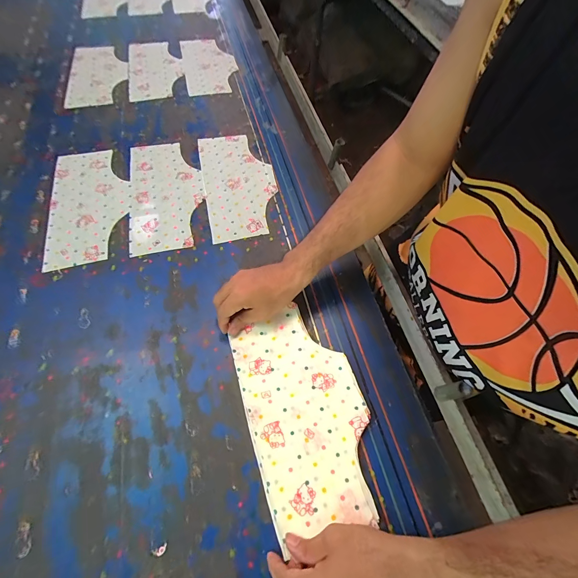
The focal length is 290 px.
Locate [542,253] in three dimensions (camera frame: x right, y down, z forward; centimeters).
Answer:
(18.5, -2.6, 21.4)

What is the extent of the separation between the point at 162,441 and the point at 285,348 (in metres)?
0.21

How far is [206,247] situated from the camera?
55.3cm

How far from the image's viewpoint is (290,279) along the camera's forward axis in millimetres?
425

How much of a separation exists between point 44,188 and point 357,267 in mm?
681

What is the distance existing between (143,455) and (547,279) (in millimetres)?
481

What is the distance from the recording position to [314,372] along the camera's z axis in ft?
1.42

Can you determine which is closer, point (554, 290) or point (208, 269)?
point (554, 290)

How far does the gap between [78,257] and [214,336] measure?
0.30 m

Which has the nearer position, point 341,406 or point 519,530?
point 519,530

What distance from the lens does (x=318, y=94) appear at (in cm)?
223.3

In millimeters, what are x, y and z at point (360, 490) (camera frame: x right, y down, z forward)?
(88, 250, 364)

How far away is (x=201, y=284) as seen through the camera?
517 mm

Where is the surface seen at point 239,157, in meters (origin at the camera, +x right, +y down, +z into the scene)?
(-0.114, -0.305, 0.680)

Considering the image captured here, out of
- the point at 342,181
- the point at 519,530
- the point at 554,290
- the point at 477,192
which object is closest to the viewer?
the point at 554,290

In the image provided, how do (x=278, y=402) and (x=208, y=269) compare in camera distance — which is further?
(x=208, y=269)

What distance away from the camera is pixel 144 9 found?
43.97 inches

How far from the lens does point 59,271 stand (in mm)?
523

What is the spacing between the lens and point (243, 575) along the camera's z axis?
0.34 metres

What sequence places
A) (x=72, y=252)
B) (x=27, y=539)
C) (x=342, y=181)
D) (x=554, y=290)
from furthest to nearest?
(x=342, y=181) > (x=72, y=252) > (x=27, y=539) > (x=554, y=290)

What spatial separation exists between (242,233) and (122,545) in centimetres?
47.8

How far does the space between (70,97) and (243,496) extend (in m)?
1.03

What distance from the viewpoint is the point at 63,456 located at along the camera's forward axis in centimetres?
38.7
